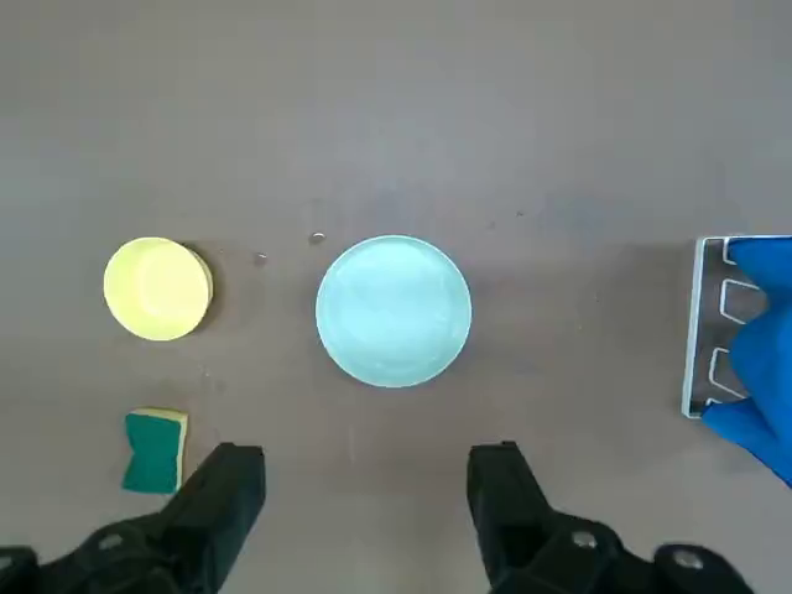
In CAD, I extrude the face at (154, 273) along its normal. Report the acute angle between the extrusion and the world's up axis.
Roughly 4 deg.
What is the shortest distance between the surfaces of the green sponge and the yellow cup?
Roughly 10.4 cm.
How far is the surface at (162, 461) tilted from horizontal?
Roughly 2 deg.
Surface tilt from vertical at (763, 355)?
Roughly 1 deg.
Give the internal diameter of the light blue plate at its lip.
Roughly 17.2 cm.
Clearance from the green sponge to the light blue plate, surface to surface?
Roughly 20.3 cm.
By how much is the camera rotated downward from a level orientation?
Roughly 80 deg.
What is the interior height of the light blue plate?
Roughly 1.5 cm.
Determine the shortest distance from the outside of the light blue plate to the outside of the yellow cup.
Roughly 11.6 cm.
